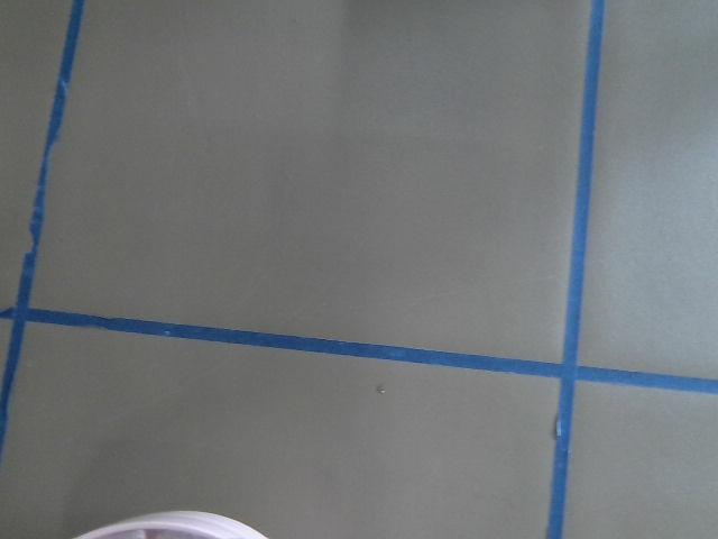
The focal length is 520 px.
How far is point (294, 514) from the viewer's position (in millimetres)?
364

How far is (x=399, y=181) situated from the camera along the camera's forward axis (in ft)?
1.258

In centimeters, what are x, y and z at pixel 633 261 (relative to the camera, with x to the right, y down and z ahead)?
(19.6, -0.5, 37.2)

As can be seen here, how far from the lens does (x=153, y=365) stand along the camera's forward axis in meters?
0.377

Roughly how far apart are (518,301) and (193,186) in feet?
0.833

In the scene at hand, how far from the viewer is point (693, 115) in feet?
1.248

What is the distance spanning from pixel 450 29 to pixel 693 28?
0.598 feet

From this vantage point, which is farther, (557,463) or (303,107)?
(303,107)

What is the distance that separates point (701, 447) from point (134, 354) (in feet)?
1.338

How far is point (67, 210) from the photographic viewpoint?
39.0cm

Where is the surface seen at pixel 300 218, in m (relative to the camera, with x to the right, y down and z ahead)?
(-0.045, -0.037, 0.384)

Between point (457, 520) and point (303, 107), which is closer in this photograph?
point (457, 520)

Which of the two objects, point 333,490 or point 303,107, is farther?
point 303,107

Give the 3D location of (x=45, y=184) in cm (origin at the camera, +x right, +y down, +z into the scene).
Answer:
(-23.9, -6.3, 39.3)

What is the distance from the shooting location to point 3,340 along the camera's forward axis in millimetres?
383

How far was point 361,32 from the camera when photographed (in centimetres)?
39.6

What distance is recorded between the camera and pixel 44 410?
1.235 feet

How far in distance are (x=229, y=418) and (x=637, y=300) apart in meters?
0.304

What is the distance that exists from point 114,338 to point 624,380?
367 mm

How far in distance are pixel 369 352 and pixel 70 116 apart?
29.1 cm

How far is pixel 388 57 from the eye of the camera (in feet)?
1.288
